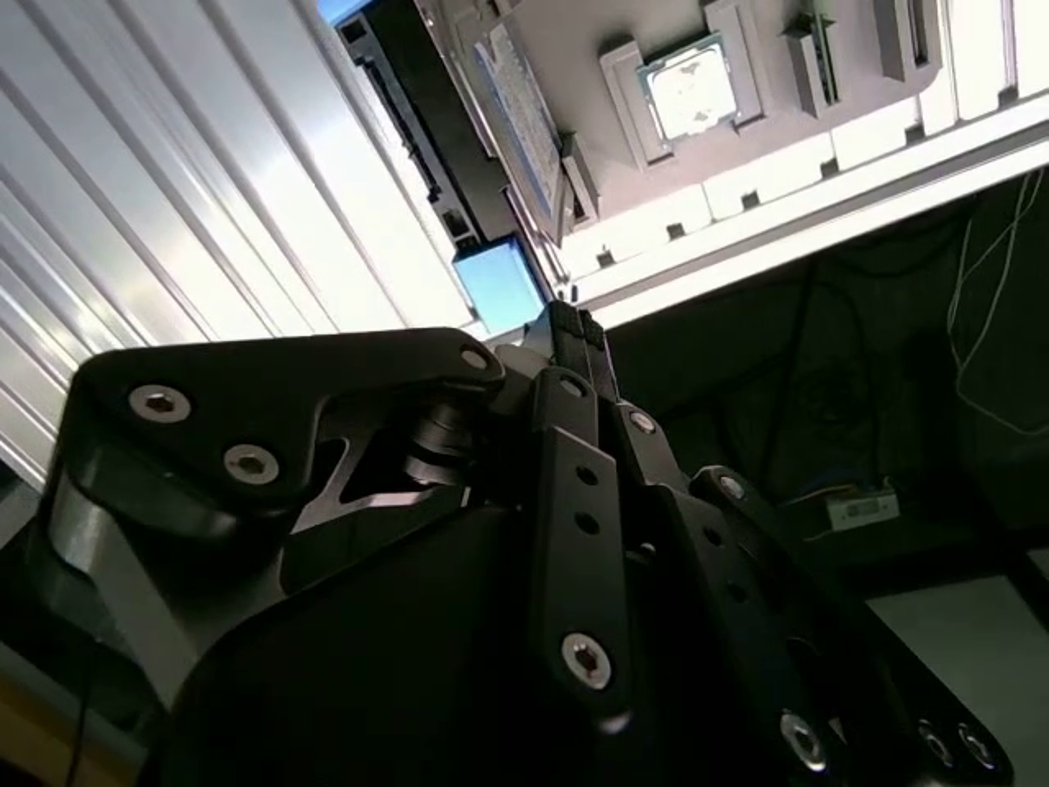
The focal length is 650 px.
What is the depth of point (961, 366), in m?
1.29
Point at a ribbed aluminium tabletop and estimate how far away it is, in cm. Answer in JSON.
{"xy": [199, 197], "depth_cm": 34.9}
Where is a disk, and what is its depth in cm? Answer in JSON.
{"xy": [500, 284], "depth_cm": 19.3}
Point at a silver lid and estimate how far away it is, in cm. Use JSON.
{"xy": [689, 90], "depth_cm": 28.7}
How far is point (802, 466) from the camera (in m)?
1.44
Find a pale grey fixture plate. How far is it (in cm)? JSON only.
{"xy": [656, 182], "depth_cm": 32.3}
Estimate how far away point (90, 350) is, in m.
0.41
